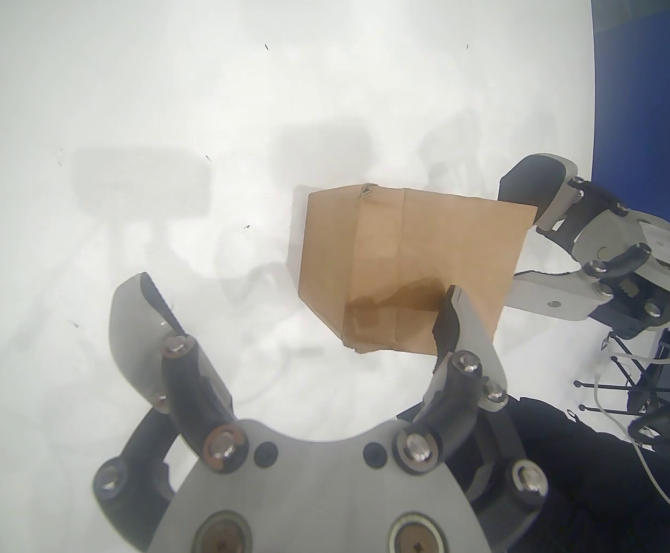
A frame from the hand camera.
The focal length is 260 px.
### How far into the scene is the spot at pixel (416, 304), counting from the camera? Round it.
around 13 centimeters

### Find the depth of the spot at pixel (428, 524). Round it.
around 5 centimeters

### Quick one: depth of the spot at pixel (332, 513)? Round it.
around 5 centimeters

### ok so the spot at pixel (591, 395) and the spot at pixel (581, 69), which one is further away from the camera in this shot
the spot at pixel (591, 395)

### distance camera the spot at pixel (236, 255)
Round it.
around 17 centimeters

### Could you estimate how far the spot at pixel (439, 289) is from the camera? Round it.
around 13 centimeters

### Find the real distance, not the image one, between the spot at pixel (236, 255) and the spot at pixel (581, 69). Round it.
around 44 centimeters

